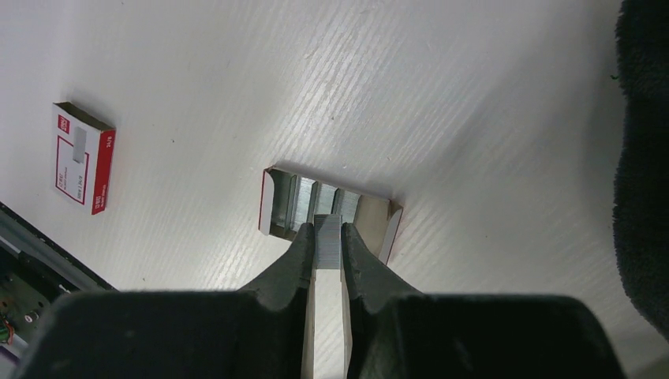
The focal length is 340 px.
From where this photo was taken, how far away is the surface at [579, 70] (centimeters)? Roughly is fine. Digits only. 13
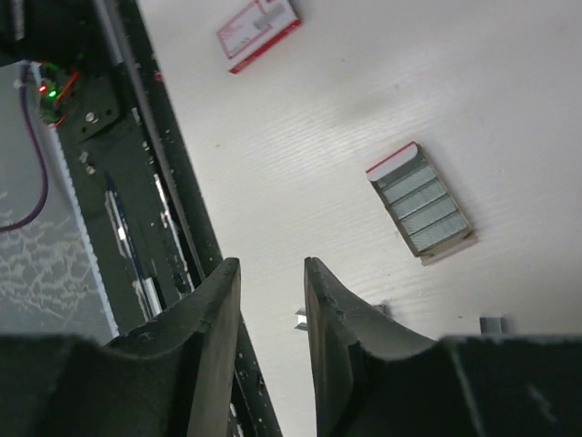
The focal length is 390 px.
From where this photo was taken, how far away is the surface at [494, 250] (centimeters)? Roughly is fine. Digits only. 26
